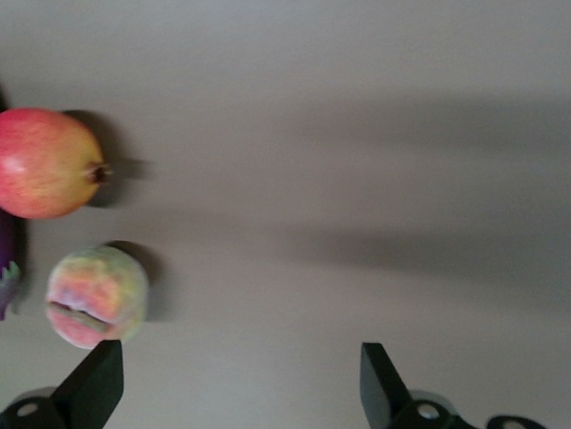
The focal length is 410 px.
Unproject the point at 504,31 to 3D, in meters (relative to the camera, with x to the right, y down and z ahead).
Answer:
(0.129, -0.107, 0.238)

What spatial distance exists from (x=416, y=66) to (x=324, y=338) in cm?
22.4

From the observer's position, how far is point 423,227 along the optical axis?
0.963 feet

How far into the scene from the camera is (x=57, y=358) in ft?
1.366

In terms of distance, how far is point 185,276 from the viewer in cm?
34.6

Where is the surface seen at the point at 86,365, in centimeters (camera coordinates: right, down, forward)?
(-6.4, 4.8, 12.8)

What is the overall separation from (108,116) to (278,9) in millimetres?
148

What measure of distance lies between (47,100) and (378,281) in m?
0.291

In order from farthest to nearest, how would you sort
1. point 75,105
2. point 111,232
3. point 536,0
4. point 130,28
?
1. point 111,232
2. point 75,105
3. point 130,28
4. point 536,0

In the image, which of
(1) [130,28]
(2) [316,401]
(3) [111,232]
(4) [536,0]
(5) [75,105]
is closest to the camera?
(4) [536,0]

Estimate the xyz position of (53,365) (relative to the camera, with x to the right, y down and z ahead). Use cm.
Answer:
(-24.5, 16.0, 42.1)

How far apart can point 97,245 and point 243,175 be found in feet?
0.452

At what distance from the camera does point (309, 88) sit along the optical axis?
0.880 feet

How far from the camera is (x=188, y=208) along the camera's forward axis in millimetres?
319

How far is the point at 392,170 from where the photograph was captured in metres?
0.281

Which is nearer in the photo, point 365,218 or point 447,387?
point 365,218

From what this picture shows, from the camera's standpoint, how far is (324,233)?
308 millimetres

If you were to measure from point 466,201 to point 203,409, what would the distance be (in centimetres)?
31.6

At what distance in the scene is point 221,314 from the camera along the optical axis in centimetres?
35.5

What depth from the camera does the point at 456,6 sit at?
0.237 meters

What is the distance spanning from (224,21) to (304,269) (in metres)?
0.189

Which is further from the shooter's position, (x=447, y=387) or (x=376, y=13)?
(x=447, y=387)

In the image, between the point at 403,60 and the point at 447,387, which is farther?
the point at 447,387
